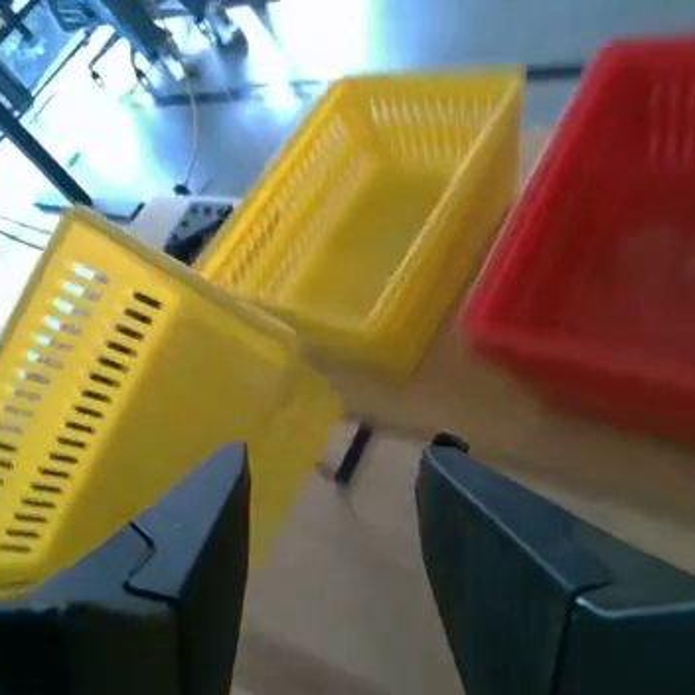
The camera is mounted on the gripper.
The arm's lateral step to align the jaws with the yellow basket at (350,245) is 3.3cm to the right.
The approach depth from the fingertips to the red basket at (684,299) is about 15.8cm.
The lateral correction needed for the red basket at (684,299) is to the right.
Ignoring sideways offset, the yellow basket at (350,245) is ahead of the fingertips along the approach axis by 27.9cm.
